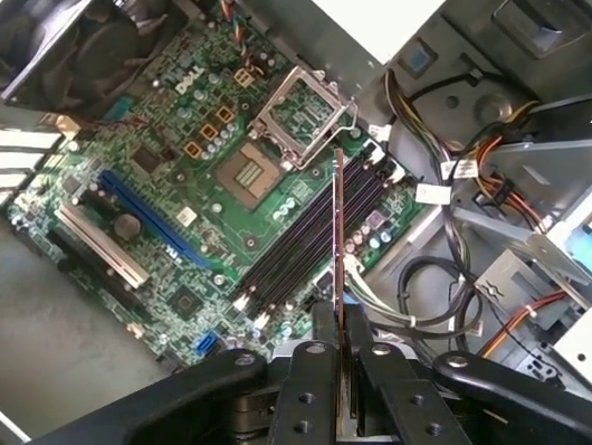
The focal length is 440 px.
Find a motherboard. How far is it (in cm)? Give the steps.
Pixel: (184, 209)
Edges: (114, 313), (330, 84)
Apparent span = √((330 - 114)² + (313 - 84)²) = 315 px
True span ≈ 24.7 cm
Distance = focal length × true span / apparent span = 440 × 24.7 / 315 = 34.5 cm
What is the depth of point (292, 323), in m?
0.349
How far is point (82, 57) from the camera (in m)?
0.231
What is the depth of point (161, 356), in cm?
34.6
